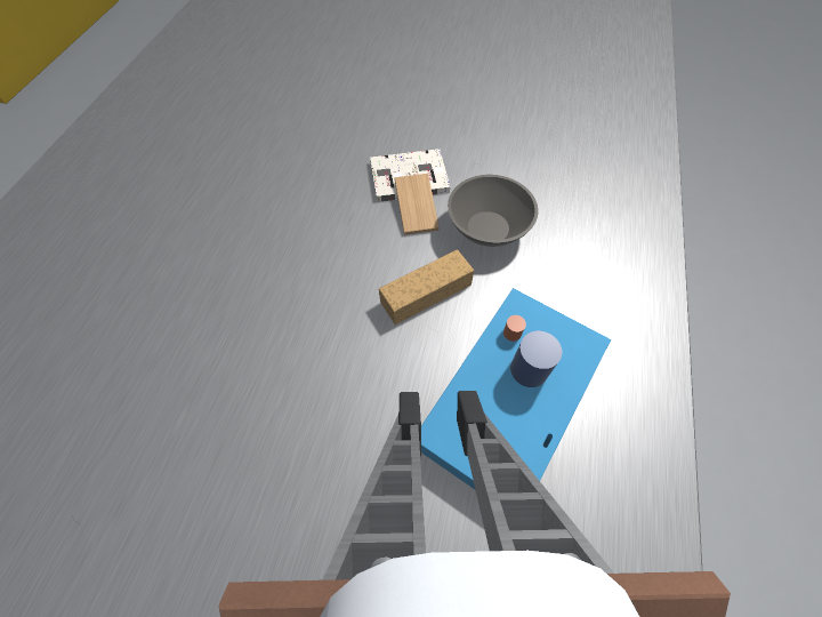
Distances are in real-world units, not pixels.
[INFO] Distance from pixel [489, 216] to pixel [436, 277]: 12 centimetres
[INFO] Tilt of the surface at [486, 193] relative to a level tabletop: 56 deg
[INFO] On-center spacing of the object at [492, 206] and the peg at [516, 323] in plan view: 14 centimetres
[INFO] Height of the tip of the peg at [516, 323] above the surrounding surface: 2 centimetres
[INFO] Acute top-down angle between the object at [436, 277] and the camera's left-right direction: 30 deg
